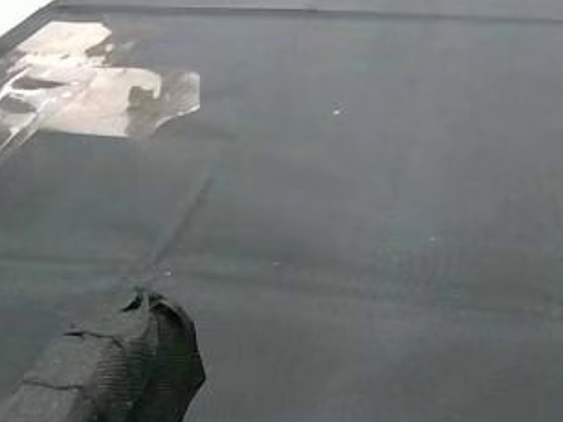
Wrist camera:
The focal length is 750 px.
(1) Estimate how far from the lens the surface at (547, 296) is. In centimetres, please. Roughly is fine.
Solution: 20 centimetres
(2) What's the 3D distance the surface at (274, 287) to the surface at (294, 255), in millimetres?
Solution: 15 millimetres
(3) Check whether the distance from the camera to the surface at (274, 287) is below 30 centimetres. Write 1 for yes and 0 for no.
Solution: 1
